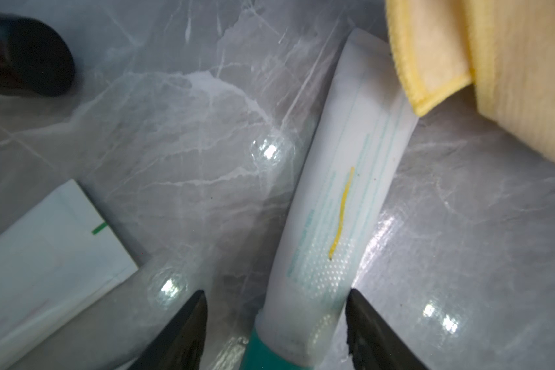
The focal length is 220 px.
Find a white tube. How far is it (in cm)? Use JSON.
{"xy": [368, 120], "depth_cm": 9.5}
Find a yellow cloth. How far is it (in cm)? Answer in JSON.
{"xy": [510, 37], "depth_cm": 7.2}
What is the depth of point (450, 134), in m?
0.12
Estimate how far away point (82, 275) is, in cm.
9.2
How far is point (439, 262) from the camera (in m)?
0.12
